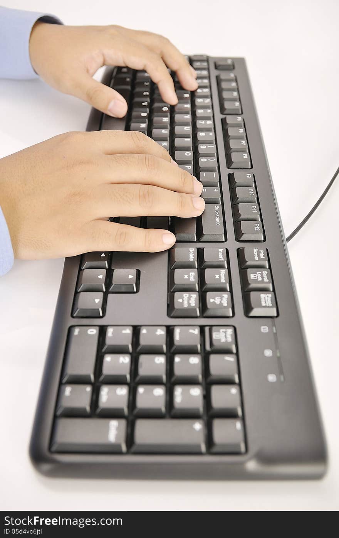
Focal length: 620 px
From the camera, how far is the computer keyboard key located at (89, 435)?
33.5 centimeters
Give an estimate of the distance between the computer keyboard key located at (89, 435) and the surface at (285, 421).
10.6 centimeters
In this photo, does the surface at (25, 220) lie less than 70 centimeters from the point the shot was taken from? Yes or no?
yes
